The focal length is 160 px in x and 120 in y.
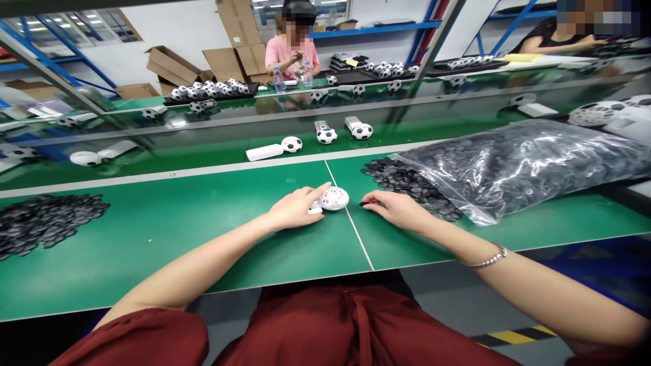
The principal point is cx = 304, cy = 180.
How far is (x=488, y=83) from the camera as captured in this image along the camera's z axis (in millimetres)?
1723

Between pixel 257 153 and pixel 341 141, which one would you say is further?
pixel 341 141

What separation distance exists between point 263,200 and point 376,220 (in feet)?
0.843

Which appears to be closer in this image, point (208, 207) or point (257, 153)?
point (208, 207)

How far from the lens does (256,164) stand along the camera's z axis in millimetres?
482

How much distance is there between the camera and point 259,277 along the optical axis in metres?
0.260

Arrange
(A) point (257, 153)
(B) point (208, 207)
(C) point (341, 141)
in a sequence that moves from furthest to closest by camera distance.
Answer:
(C) point (341, 141) > (A) point (257, 153) > (B) point (208, 207)

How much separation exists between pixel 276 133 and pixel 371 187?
74.54 inches

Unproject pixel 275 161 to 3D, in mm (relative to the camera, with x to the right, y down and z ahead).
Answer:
(-86, -75, 478)

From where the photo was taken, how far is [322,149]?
56.1 cm

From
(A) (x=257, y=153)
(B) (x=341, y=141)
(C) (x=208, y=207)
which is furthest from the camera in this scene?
(B) (x=341, y=141)

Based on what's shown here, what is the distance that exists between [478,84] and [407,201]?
9.413 ft

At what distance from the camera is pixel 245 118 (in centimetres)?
176.2

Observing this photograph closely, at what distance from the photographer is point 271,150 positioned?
0.489 metres

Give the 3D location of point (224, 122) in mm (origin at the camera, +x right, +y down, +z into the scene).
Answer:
(-855, -841, 1715)

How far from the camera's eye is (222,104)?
96.3 centimetres

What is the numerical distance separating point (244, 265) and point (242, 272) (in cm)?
1.4

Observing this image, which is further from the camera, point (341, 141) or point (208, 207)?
point (341, 141)

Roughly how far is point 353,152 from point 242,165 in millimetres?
342

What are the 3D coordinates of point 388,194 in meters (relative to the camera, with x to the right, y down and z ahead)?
(0.149, 0.033, 0.278)

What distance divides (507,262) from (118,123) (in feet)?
5.688

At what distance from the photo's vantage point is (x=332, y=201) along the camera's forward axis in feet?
1.003

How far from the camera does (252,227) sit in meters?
0.241
